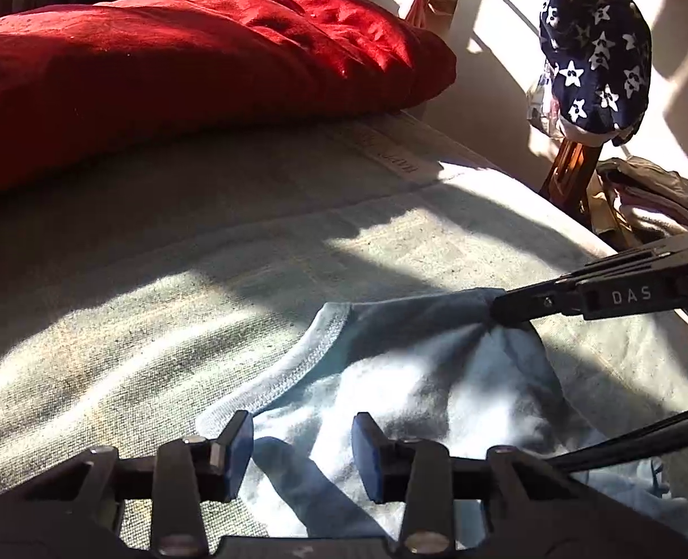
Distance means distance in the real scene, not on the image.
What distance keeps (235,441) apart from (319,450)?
0.068m

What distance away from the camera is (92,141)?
30.7 cm

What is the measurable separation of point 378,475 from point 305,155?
0.389m

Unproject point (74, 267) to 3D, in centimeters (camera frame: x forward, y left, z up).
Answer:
(23.9, 17.6, 1.2)

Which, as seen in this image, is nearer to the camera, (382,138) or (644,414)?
(644,414)

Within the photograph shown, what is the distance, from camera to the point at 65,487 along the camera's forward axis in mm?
65

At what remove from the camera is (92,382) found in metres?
0.184

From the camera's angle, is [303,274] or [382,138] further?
[382,138]

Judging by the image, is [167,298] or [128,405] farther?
[167,298]

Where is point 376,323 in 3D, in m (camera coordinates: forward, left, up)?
(0.210, -0.016, -0.021)

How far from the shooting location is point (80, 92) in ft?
0.920

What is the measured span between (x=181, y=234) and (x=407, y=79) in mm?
465

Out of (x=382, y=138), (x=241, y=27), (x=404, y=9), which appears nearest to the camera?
(x=241, y=27)

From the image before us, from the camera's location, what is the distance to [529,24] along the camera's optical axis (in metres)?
1.208

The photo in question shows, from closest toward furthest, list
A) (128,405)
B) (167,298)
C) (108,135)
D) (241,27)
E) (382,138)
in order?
(128,405) → (167,298) → (108,135) → (241,27) → (382,138)

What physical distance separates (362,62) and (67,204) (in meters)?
0.419

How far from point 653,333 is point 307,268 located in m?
0.361

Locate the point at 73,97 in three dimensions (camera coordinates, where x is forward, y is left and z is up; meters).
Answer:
(0.276, 0.218, 0.159)

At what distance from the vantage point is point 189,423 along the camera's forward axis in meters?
0.180

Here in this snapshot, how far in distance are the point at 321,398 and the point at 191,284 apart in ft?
0.396

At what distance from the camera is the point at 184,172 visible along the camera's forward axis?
351 millimetres

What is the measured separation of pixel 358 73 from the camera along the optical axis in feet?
1.698

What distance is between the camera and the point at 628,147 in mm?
1139
